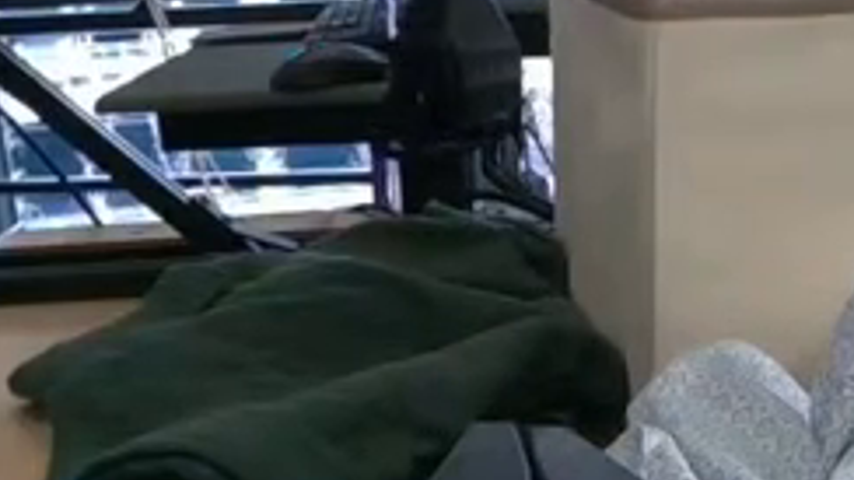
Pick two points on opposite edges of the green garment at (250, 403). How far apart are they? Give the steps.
Real size ≈ 26.1 cm
Edges: (55, 449), (590, 323)
Size in the image = sqrt((590 - 55)^2 + (449 - 323)^2) = 550 px
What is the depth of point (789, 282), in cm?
46.4
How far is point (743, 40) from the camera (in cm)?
42.8
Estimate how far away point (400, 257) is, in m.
0.682
